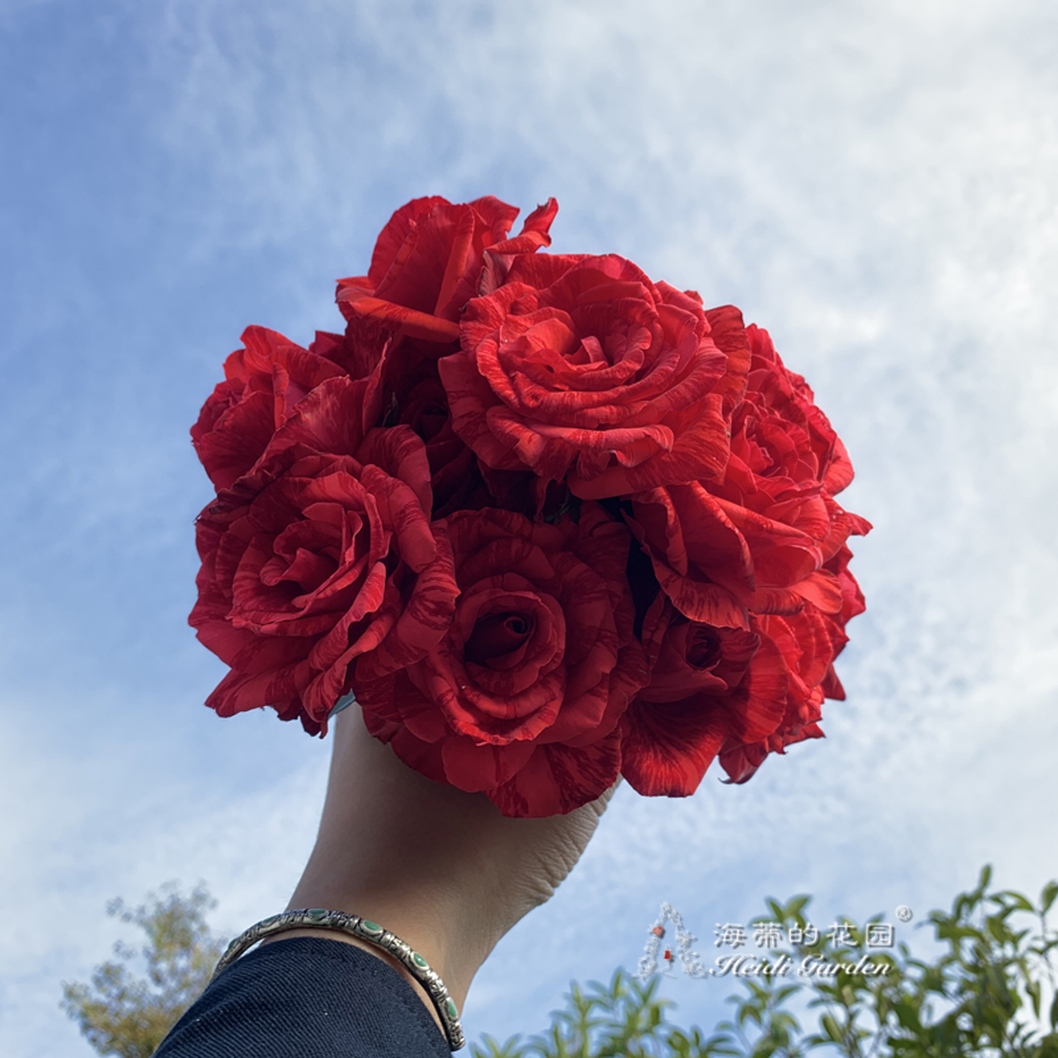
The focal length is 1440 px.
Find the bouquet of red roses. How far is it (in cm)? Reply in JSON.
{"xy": [524, 520], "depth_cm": 43.8}
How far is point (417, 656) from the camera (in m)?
0.423
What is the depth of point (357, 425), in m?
0.451
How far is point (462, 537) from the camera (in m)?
0.435
